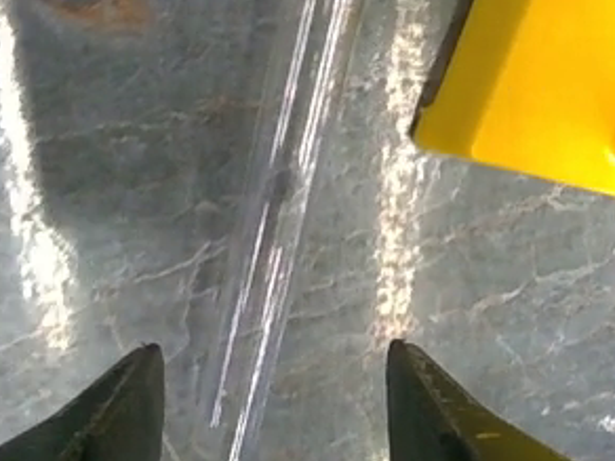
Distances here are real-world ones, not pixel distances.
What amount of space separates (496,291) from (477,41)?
0.06m

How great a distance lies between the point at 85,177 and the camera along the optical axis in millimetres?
165

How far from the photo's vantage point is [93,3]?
0.15 m

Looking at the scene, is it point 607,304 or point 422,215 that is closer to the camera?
point 422,215

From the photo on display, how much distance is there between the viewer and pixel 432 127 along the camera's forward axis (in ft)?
0.56

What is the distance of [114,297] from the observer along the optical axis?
0.18m

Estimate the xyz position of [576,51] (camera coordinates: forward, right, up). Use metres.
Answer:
(0.158, 0.050, 0.034)

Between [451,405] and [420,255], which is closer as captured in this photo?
[451,405]

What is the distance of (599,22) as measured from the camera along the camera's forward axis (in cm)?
15.6

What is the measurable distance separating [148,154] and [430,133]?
0.189ft

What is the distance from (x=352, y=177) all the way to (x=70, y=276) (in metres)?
0.06

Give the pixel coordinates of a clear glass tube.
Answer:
[293,152]

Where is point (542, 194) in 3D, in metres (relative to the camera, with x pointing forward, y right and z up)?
(0.188, 0.053, 0.008)

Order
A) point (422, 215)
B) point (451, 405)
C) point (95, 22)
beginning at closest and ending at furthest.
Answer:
point (451, 405)
point (95, 22)
point (422, 215)

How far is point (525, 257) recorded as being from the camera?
0.639 ft

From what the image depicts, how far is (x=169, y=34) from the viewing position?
156 millimetres

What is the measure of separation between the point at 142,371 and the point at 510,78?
8.7cm

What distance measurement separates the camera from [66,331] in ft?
0.59
